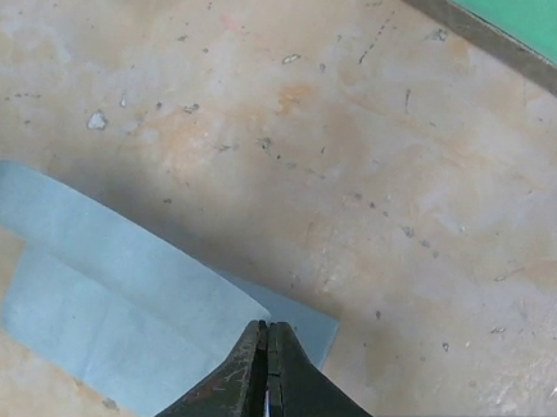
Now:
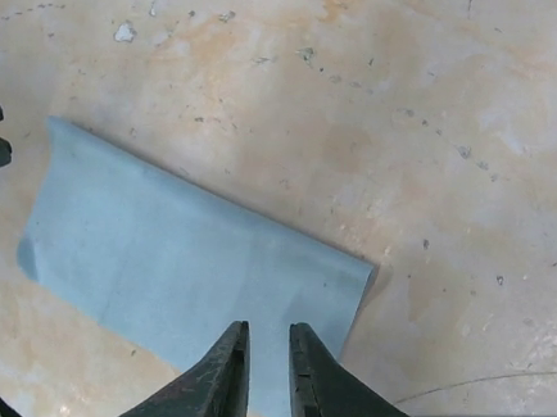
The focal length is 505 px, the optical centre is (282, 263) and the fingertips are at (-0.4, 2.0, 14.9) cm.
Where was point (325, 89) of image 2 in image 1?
[282, 174]
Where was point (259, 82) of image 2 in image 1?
[223, 168]
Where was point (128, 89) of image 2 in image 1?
[101, 172]
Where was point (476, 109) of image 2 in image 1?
[417, 193]
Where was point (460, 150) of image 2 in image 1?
[404, 230]
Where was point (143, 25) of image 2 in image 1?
[114, 114]
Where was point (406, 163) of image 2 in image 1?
[357, 241]
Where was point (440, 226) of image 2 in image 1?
[390, 298]
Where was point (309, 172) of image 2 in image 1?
[271, 250]
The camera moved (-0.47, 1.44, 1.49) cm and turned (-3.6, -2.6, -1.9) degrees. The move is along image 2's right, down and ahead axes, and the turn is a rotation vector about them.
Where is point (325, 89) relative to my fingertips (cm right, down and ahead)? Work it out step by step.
Same point in image 1: (282, 174)
Lens distortion: small
Corrected for the turn = (282, 174) rotated by (3.6, 2.6, 1.9) degrees = (309, 141)
Parallax in y = 141 - 89 = 52 px
Pixels from centre = 141 - 263 = -122 px
Depth = (focal length * move down - pixels from centre * move ahead) / parallax = (505 * 1.44 - (-122) * 1.49) / 52 = (727.2 - (-181.78)) / 52 = 908.98 / 52 = 17.5 cm
Right of the camera = (x - centre x) * depth / focal length = (325 - 282) * 17.5 / 505 = 1.5 cm
Down from the camera = (y - centre y) * depth / focal length = (89 - 263) * 17.5 / 505 = -6.0 cm
From the fingertips = (right, down, depth) - fingertips = (1.5, -6.0, 17.5) - (-0.4, 2.0, 14.9) = (1.9, -8.0, 2.6) cm
Between the fingers? no
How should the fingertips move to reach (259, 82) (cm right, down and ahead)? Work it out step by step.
Same point in image 1: (223, 168)
Lens distortion: small
Corrected for the turn = (223, 168) rotated by (3.6, 2.6, 1.9) degrees = (249, 134)
Parallax in y = 134 - 82 = 52 px
Pixels from centre = 134 - 263 = -129 px
Depth = (focal length * move down - pixels from centre * move ahead) / parallax = (505 * 1.44 - (-129) * 1.49) / 52 = (727.2 - (-192.21)) / 52 = 919.41 / 52 = 17.7 cm
Right of the camera = (x - centre x) * depth / focal length = (259 - 282) * 17.7 / 505 = -0.8 cm
Down from the camera = (y - centre y) * depth / focal length = (82 - 263) * 17.7 / 505 = -6.3 cm
From the fingertips = (right, down, depth) - fingertips = (-0.8, -6.3, 17.7) - (-0.4, 2.0, 14.9) = (-0.4, -8.3, 2.8) cm
Between the fingers? no
